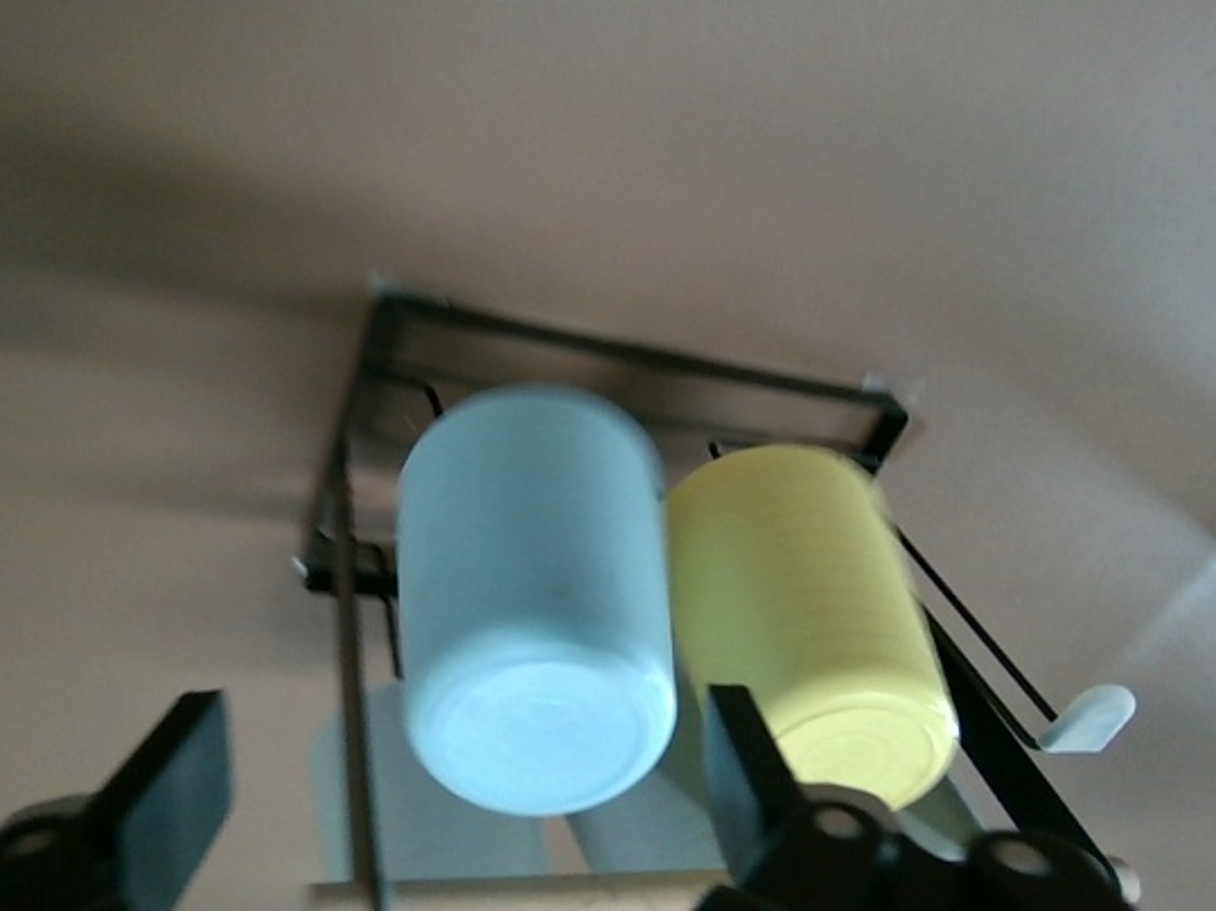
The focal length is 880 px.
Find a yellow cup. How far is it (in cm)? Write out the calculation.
Location: (792, 596)
Opposite edges: (688, 674), (914, 597)
Span in pixels = sqrt((914 - 688)**2 + (674 - 597)**2) = 239 px
Actual span ~ 6.0 cm
Distance from the camera = focal length * actual span / span in pixels = 880 * 6.0 / 239 = 22.1 cm
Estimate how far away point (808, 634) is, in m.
0.204
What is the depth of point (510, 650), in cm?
17.1
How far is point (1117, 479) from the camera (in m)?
0.451
